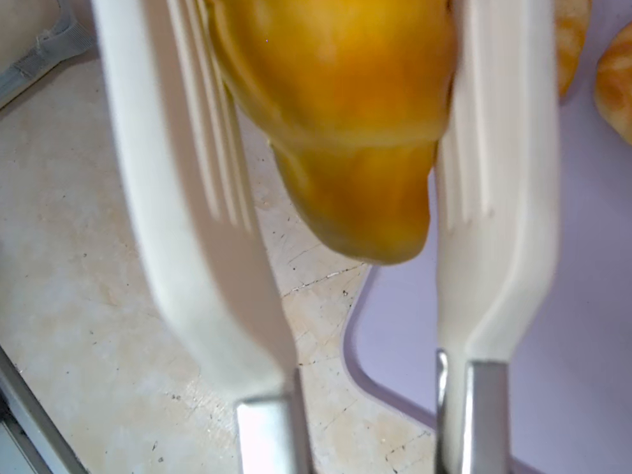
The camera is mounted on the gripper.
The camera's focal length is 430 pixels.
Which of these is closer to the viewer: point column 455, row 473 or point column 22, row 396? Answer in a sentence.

Comparing point column 455, row 473 with point column 22, row 396, the nearer to the camera is point column 455, row 473.

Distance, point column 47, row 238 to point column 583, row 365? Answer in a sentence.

Taking depth into account, point column 47, row 238 and point column 583, row 365 are 428 millimetres apart.

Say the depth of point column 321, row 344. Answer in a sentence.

Point column 321, row 344 lies at roughly 311 millimetres from the camera.

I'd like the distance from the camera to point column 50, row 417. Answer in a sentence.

From the lens, point column 50, row 417 is about 361 millimetres away.

